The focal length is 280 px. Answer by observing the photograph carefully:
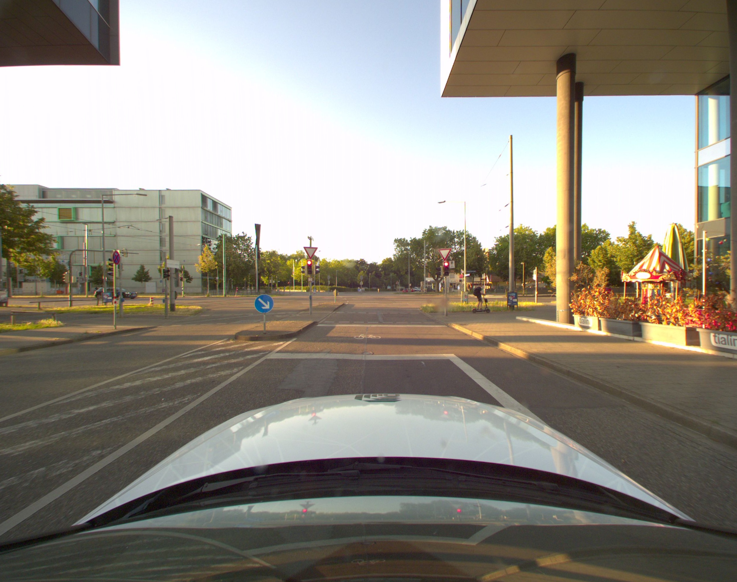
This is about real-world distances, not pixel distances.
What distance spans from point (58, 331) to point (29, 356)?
503 cm

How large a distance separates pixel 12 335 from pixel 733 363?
1917 centimetres

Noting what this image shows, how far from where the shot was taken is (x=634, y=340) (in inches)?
277

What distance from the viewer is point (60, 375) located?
5108 mm

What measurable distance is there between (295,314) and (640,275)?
602 inches

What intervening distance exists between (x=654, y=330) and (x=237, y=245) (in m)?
78.5

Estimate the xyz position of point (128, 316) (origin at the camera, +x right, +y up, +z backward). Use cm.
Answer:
(-1462, -158, -1645)

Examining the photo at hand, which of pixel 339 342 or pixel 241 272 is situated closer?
pixel 339 342

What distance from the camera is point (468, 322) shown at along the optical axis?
460 inches

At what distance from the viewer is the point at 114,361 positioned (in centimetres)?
610

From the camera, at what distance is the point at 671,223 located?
1129 centimetres

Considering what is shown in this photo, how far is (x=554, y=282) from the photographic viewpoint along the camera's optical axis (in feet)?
39.8

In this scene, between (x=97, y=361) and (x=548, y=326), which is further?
(x=548, y=326)

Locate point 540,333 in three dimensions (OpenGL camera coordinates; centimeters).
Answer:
(518, -134, -854)

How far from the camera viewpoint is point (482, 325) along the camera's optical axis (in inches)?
413

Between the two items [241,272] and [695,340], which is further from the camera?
[241,272]

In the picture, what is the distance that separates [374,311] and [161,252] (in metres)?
76.1

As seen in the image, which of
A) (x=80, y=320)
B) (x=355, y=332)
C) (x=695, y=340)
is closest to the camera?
(x=695, y=340)

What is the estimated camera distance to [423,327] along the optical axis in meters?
11.0

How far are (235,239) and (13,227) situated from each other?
50.2 metres

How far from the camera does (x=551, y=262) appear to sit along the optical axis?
11.9 metres

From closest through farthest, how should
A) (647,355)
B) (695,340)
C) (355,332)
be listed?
(647,355) < (695,340) < (355,332)

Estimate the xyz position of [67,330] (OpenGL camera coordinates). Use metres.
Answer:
(-12.00, -1.60, -10.80)
